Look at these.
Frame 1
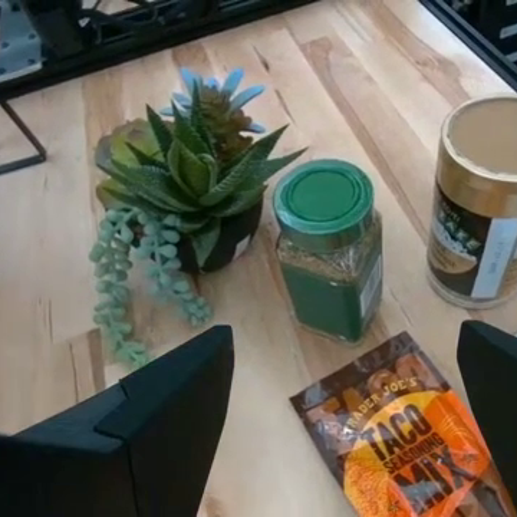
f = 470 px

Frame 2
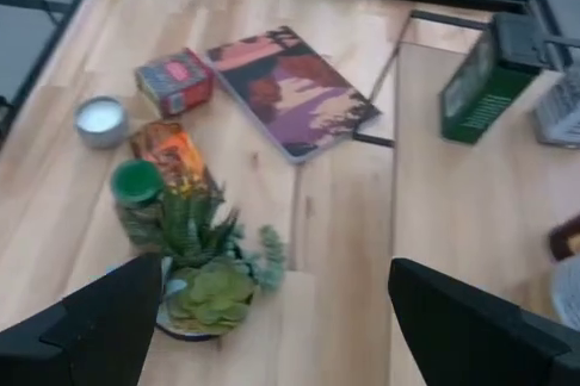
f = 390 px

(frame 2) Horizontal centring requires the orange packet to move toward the right.
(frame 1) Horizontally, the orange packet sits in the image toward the right.
